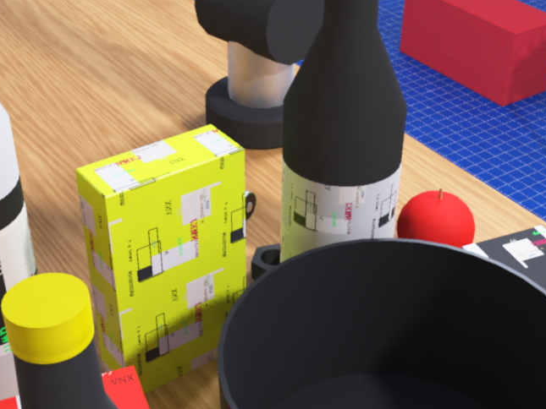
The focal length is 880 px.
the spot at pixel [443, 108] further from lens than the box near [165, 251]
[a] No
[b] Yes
b
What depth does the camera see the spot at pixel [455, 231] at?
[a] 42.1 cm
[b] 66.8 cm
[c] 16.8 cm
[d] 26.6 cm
b
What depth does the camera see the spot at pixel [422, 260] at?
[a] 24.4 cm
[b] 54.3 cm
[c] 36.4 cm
b
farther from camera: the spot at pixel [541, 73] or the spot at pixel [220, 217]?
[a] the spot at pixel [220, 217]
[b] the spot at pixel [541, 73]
b
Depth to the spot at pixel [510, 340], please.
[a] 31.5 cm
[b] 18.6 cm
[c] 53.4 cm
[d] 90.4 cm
c
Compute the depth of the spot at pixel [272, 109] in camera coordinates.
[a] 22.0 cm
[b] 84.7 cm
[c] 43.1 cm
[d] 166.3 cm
b
